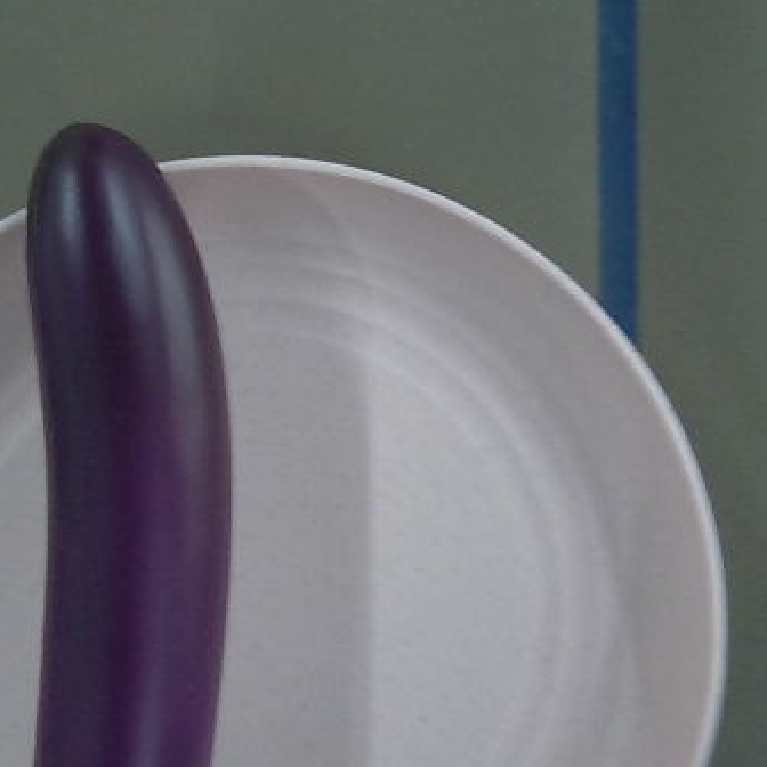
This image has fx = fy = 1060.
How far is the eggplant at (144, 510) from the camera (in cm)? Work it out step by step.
Actual span ≈ 4.0 cm
Opposite edges: (48, 510), (228, 511)
Span in pixels = √((228 − 48)² + (511 − 510)²) = 180 px
Depth = focal length × actual span ÷ span in pixels = 1060 × 4.0 ÷ 180 = 23.6 cm
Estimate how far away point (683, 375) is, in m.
0.27
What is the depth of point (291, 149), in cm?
27.3
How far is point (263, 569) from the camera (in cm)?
26.5
